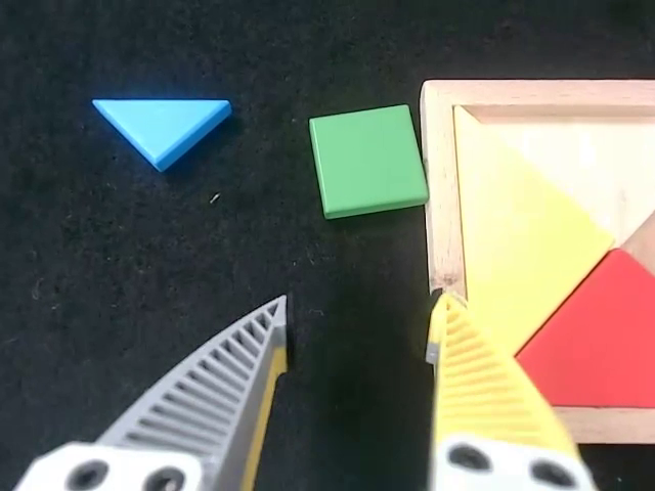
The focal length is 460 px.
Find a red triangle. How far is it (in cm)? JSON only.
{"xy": [605, 327], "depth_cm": 14.5}
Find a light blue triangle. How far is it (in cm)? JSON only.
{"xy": [162, 122], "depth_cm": 16.0}
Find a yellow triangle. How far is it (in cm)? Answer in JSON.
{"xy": [523, 256], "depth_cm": 14.5}
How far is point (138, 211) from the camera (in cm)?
16.0
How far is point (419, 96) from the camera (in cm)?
17.1
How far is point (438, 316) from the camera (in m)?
0.122
